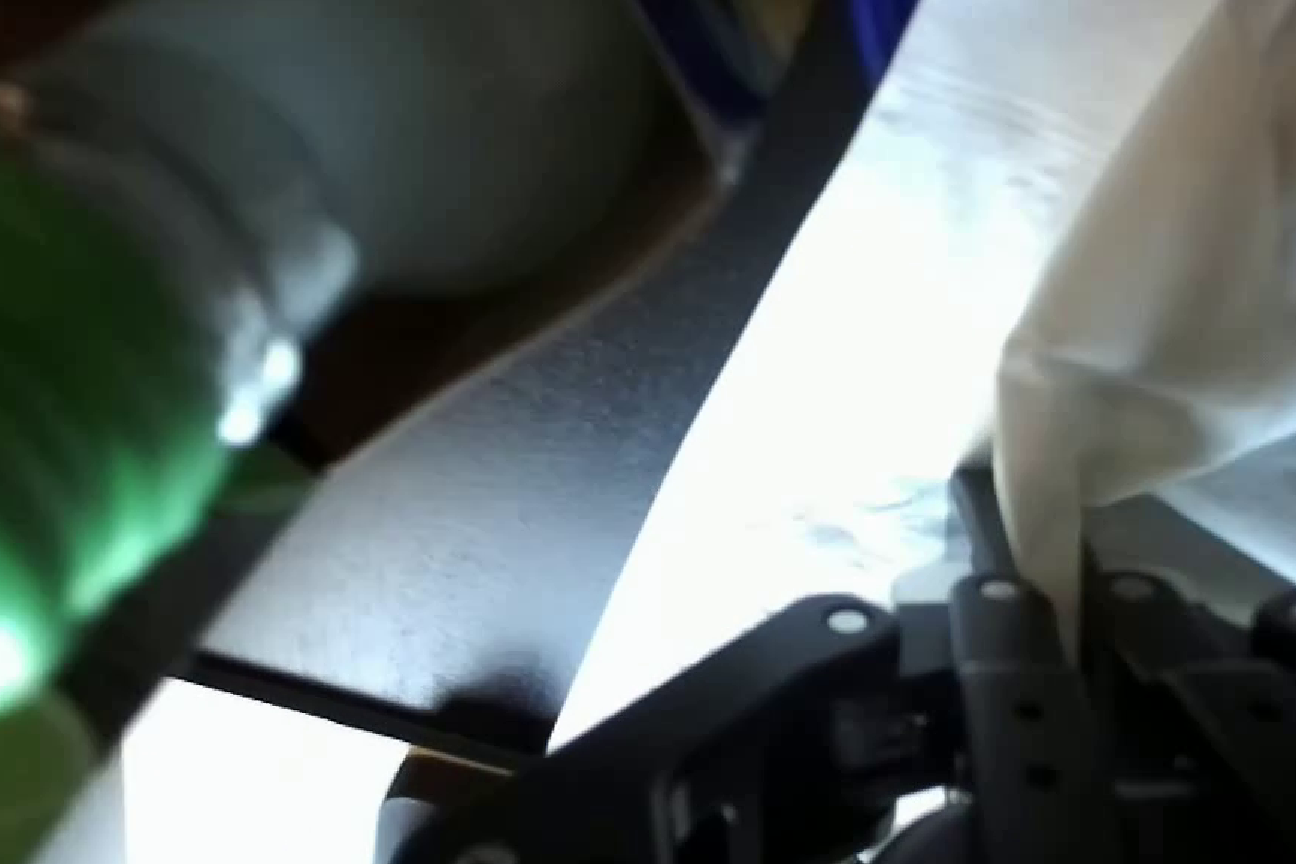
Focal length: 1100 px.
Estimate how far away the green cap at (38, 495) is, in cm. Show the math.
True span ≈ 2.5 cm
Opposite edges: (38, 173), (38, 687)
Apparent span = 687 − 173 = 514 px
Distance from the camera = focal length × true span / apparent span = 1100 × 2.5 / 514 = 5.4 cm
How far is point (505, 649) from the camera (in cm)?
29.2
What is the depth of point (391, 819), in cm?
30.3
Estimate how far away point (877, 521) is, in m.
0.18
